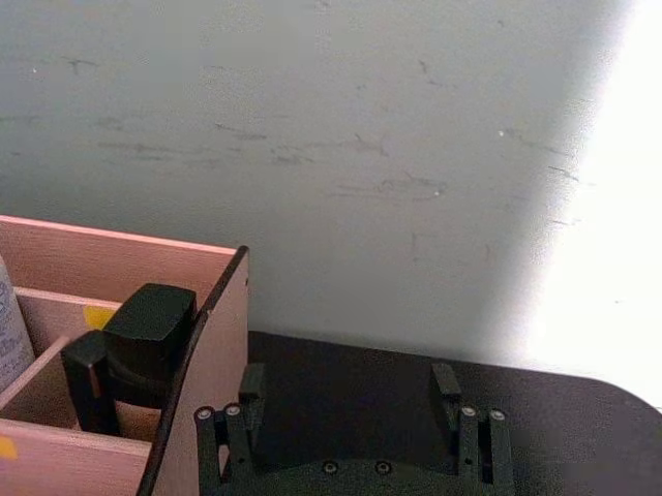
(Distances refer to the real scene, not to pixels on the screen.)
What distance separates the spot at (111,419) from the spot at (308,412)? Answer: approximately 15.6 centimetres
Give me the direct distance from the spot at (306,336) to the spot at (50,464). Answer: approximately 24.9 centimetres
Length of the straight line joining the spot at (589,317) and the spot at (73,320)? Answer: approximately 39.9 centimetres
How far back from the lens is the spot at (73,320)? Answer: approximately 21.3 centimetres
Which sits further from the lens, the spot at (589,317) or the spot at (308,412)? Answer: the spot at (589,317)
